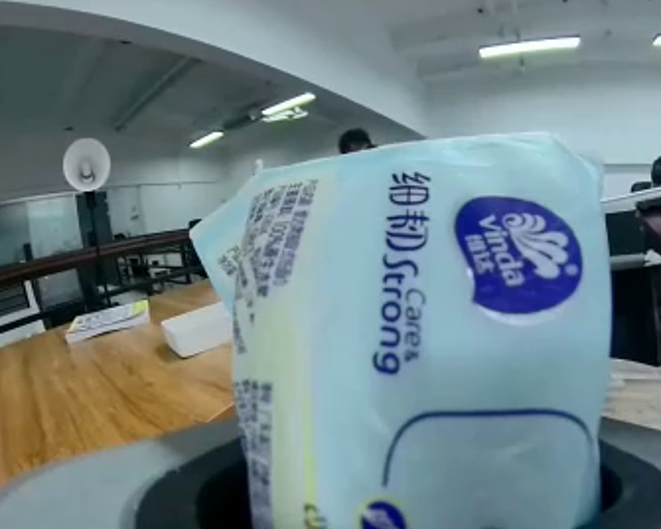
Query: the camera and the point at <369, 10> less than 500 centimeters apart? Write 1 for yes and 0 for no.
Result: 1
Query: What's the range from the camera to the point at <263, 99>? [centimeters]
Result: 543.4
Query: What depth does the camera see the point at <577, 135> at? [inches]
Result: 128.2
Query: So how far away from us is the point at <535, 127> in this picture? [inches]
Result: 142.5
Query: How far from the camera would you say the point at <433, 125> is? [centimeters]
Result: 456.6
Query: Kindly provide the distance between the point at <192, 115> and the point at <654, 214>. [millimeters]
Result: 7148
